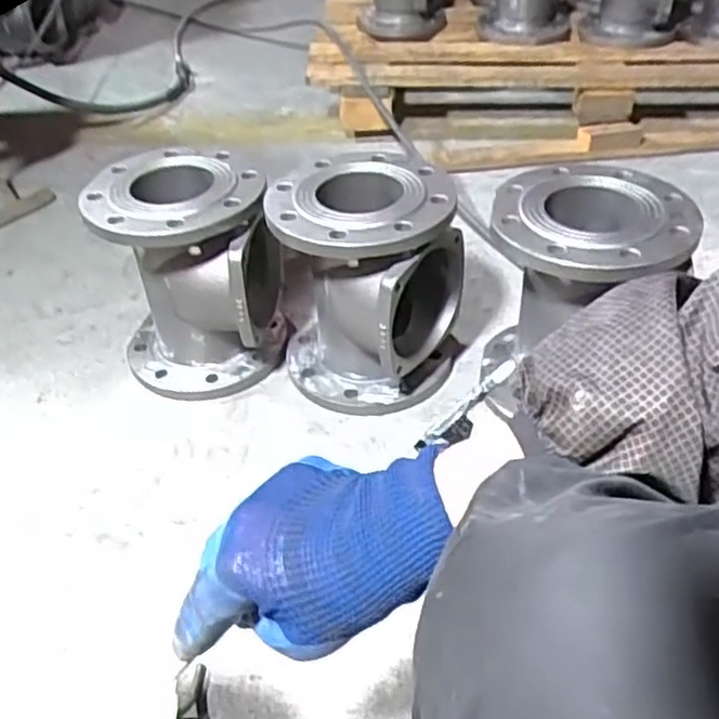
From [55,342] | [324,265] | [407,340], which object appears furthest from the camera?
[55,342]

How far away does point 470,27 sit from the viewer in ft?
5.144

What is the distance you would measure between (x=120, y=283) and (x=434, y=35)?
896mm

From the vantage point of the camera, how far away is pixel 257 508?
351mm

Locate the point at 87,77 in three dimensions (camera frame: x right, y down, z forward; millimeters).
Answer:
(-597, -618, 1623)

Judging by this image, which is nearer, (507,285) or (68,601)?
(68,601)

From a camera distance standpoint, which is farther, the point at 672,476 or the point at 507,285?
the point at 507,285

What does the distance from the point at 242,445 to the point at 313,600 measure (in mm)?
553

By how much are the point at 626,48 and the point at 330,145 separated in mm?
644

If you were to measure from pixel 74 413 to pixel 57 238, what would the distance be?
1.350 ft

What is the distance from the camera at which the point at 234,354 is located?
956mm

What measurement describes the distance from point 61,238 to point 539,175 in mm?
789

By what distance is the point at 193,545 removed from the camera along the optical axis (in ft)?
2.523

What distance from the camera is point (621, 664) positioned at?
0.189 m

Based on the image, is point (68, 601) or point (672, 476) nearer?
point (672, 476)

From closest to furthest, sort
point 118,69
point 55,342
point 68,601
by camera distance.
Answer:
1. point 68,601
2. point 55,342
3. point 118,69

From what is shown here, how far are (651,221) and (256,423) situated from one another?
1.624 feet

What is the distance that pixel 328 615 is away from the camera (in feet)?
1.071

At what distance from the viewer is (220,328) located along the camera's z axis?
2.995 ft

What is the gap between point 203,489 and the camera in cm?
82.0

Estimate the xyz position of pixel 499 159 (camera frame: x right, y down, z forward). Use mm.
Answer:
(268, -382, 1416)

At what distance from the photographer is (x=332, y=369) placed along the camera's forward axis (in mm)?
944

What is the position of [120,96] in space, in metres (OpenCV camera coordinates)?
(-0.532, -0.585, 1.651)
